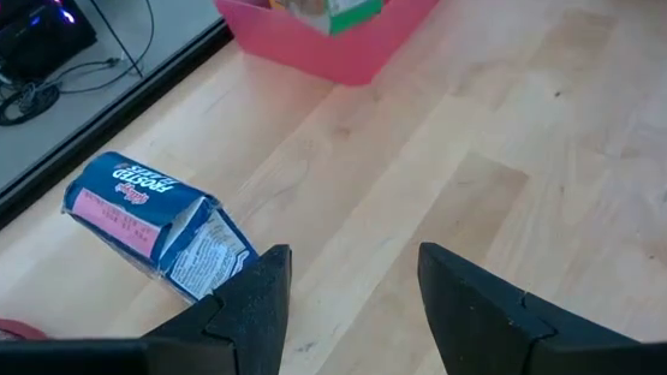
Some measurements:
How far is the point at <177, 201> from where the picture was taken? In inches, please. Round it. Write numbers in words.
seven inches

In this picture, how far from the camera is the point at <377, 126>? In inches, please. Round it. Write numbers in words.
thirteen inches

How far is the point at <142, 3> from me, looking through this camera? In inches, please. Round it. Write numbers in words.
ninety-two inches

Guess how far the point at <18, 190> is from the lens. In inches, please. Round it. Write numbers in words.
thirteen inches

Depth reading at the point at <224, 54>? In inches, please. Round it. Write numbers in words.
seventeen inches

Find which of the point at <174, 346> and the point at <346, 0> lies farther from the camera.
the point at <346, 0>

